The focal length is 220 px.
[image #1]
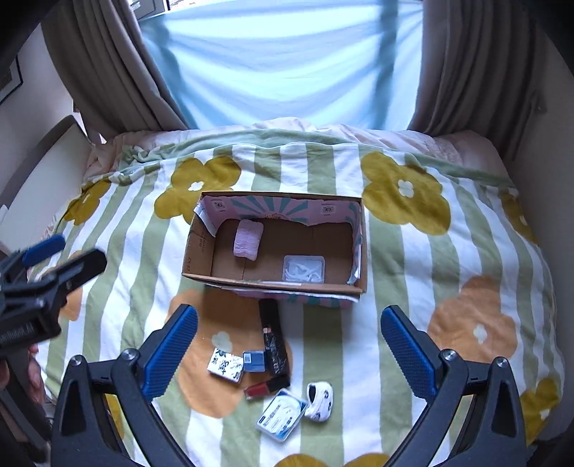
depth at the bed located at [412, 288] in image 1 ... 39.4 centimeters
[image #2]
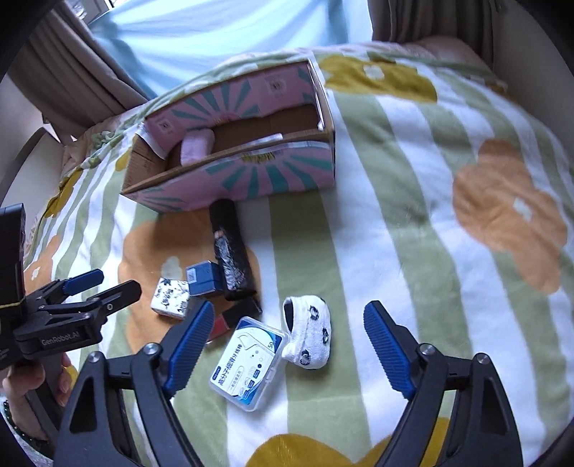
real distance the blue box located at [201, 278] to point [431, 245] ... 27.9 centimeters
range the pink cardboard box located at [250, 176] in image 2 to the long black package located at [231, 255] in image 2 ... 10.1 centimeters
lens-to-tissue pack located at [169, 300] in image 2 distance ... 24.4 centimeters
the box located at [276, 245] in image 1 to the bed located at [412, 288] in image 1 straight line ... 30.4 centimeters
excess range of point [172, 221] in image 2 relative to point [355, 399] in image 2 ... 16.5 centimeters
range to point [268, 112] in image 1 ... 86.8 centimeters
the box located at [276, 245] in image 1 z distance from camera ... 46.5 centimeters
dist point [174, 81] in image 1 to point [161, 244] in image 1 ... 79.5 centimeters
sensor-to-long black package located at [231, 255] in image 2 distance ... 25.4 centimeters
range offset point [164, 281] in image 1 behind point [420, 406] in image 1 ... 17.4 centimeters
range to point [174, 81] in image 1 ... 69.3 centimeters
